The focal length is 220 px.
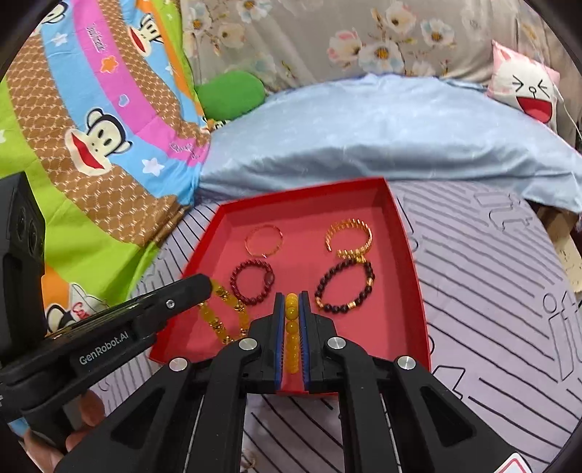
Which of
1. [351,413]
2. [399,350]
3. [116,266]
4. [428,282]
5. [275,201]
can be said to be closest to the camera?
[351,413]

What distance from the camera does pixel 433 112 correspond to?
0.433m

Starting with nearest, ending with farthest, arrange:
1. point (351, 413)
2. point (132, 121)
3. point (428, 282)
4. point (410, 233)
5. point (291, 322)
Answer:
point (351, 413) < point (291, 322) < point (428, 282) < point (410, 233) < point (132, 121)

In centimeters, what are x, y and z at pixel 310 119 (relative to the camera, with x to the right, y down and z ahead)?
(4.9, -35.3, 56.3)

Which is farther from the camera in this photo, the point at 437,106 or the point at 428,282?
the point at 437,106

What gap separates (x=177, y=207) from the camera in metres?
0.469

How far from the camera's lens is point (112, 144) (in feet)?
1.312

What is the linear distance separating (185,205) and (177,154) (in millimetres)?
185

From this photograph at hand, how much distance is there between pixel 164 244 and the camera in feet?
1.309

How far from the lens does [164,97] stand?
54.8 centimetres

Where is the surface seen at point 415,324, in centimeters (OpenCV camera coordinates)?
(9.6, 6.2, 15.0)

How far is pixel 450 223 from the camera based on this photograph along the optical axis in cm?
23.5

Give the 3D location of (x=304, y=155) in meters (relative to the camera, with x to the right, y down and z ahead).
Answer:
(0.024, -0.174, 0.417)

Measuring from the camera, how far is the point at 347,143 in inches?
15.39

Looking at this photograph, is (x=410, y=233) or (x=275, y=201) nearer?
(x=410, y=233)

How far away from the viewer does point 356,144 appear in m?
0.381

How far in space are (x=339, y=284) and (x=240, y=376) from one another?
0.585ft

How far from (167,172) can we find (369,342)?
569 millimetres

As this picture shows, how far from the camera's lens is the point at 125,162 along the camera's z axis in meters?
0.408

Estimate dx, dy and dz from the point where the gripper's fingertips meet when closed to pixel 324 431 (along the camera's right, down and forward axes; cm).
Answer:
(2.4, 11.3, 0.4)

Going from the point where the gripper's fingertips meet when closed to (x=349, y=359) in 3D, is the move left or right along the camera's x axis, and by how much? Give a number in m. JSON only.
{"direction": "right", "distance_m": 0.018}

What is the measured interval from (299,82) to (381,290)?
3.722 ft

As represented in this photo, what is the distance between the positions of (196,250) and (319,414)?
229 millimetres

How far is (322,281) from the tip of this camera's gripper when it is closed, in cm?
10.7

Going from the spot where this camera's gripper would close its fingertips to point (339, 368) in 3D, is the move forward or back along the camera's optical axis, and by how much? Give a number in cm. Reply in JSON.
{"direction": "back", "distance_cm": 5.9}

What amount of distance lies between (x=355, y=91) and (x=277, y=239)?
787mm

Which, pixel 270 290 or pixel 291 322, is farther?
pixel 270 290
